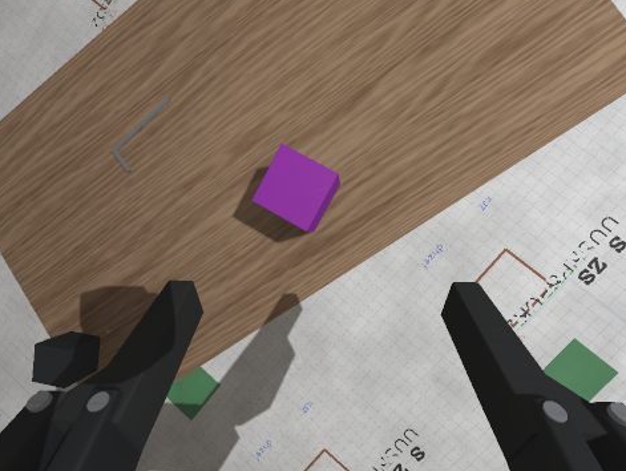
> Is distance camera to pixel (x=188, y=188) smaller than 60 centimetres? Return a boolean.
true
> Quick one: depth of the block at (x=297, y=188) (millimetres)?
Depth: 202 millimetres.
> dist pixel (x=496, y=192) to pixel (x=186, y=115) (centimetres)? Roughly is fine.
Just about 28 centimetres.
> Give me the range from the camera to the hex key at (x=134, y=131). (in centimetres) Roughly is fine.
Somewhere near 26 centimetres.
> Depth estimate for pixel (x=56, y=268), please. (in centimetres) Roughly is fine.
Pixel (x=56, y=268) sits about 28 centimetres away.
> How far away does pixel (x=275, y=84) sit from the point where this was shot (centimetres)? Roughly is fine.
Maybe 25 centimetres.
